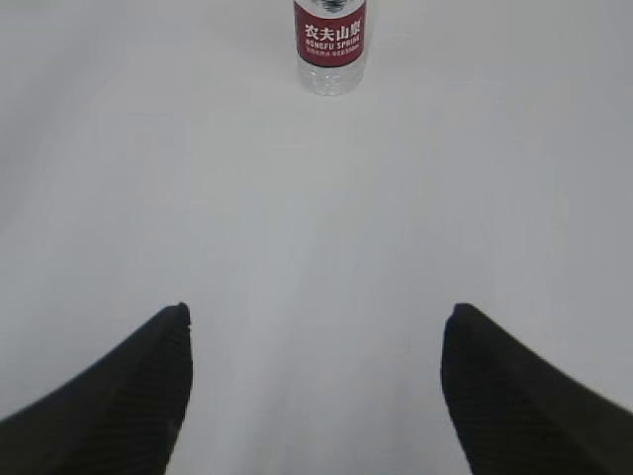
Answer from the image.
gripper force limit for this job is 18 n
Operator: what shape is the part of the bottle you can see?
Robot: roughly cylindrical
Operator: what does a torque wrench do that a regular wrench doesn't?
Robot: it lets you tighten a bolt or nut to a specific torque.
Operator: i need the depth for pixel (271,205)
I need it in centimeters. Format: JSON
Robot: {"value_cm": 39.9}
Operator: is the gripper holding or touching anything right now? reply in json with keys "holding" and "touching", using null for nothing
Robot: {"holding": null, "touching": null}
Operator: Which one is closer to the lens, pixel (552,97) or pixel (317,396), in this image? Format: JSON
Robot: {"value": "pixel (317,396)"}
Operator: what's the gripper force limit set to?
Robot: 18 n
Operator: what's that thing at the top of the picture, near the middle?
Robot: it's a clear plastic water bottle with a dark red label, partly cut off by the top edge.
Operator: Which is the far one, pixel (486,458) or the bottle at (328,44)? Format: JSON
Robot: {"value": "bottle at (328,44)"}
